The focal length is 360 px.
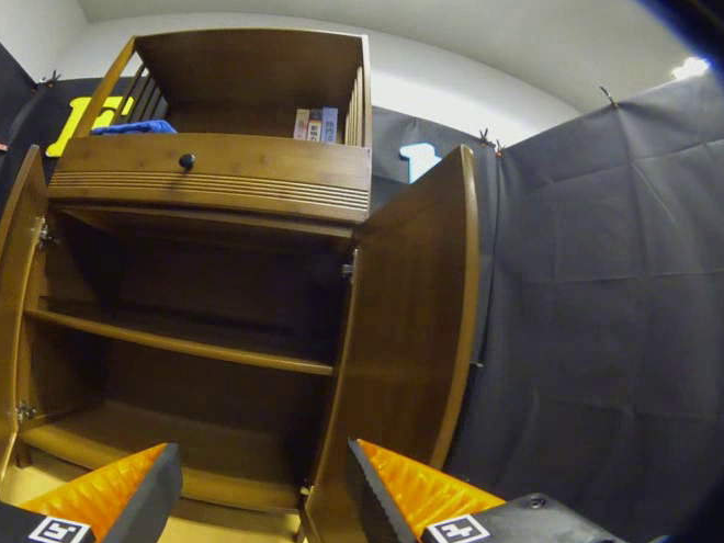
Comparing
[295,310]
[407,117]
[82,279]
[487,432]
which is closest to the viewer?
[82,279]

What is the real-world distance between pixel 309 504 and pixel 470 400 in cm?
87.3

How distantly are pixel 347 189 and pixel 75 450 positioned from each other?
70.3 centimetres

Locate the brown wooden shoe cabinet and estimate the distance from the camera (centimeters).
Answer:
(215,182), 49.0 centimeters

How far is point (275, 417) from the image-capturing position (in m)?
0.79

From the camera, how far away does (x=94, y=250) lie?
0.60 m

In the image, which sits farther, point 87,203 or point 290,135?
point 290,135

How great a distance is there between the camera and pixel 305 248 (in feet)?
2.24

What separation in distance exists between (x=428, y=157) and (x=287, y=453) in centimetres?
117.0

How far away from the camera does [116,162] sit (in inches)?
18.27

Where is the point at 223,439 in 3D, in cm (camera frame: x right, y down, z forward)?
(-30.9, 46.2, 70.7)

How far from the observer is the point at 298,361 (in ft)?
1.69

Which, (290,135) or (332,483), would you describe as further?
(290,135)

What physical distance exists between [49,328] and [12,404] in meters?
0.19

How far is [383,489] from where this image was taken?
0.10 metres

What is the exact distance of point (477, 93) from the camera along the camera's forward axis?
5.214 ft

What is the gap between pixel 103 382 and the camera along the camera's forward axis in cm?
67.8

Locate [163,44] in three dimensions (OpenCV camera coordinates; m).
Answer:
(-0.451, -0.702, 0.635)
